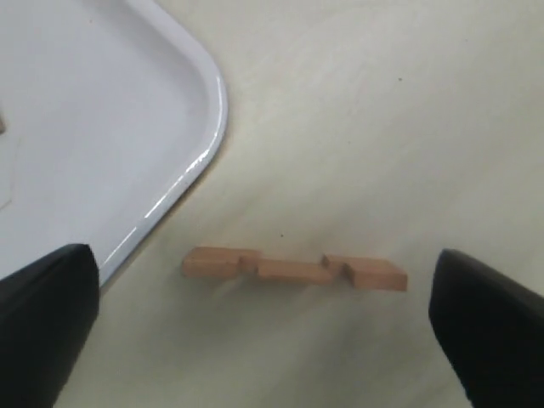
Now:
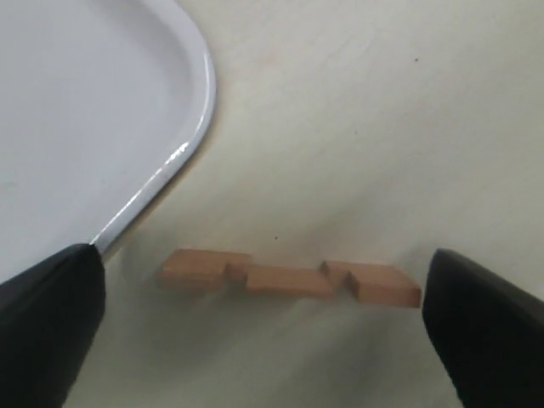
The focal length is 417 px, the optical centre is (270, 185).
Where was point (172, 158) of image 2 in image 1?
[191, 167]
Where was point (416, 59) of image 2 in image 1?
[401, 78]
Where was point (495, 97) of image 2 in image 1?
[470, 109]
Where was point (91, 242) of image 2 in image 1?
[123, 241]
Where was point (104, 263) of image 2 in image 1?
[134, 260]
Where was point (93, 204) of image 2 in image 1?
[124, 209]
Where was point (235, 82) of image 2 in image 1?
[244, 102]
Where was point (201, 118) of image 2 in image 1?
[215, 133]
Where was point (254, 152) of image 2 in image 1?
[262, 161]
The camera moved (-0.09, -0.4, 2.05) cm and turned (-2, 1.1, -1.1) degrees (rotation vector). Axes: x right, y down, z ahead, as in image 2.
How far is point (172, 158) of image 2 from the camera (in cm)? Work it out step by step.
Same point in image 1: (191, 167)
Lens distortion: small
With the camera's turn undone = (191, 167) rotated by (2, -1.1, 1.1) degrees = (183, 151)
Parallax in x = 183 − 172 = 11 px
Pixels from centre = 183 − 270 = -87 px
Depth = (focal length × move right − pixels from centre × move ahead) ÷ parallax = (417 × (-0.09) − (-87) × 2.05) ÷ 11 = (-37.53 − (-178.35)) ÷ 11 = 140.82 ÷ 11 = 12.8 cm
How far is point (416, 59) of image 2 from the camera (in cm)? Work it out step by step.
Same point in image 1: (401, 78)
Lens distortion: small
With the camera's turn undone = (401, 78) rotated by (2, -1.1, 1.1) degrees = (396, 66)
Parallax in x = 396 − 416 = -20 px
Pixels from centre = 396 − 270 = 126 px
Depth = (focal length × move right − pixels from centre × move ahead) ÷ parallax = (417 × (-0.09) − 126 × 2.05) ÷ (-20) = (-37.53 − 258.3) ÷ (-20) = -295.83 ÷ (-20) = 14.8 cm
